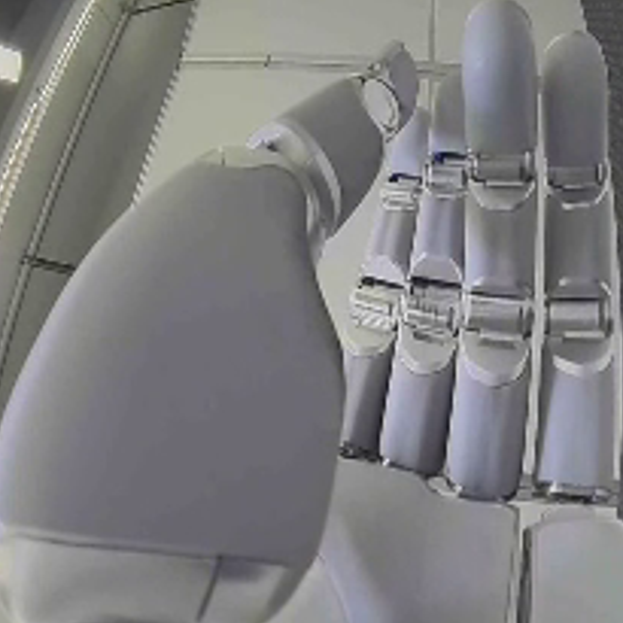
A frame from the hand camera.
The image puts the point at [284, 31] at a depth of 136 cm.
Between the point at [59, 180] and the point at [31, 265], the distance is 38 cm.
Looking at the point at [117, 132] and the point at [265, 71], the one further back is the point at [117, 132].
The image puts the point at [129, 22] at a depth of 189 cm.
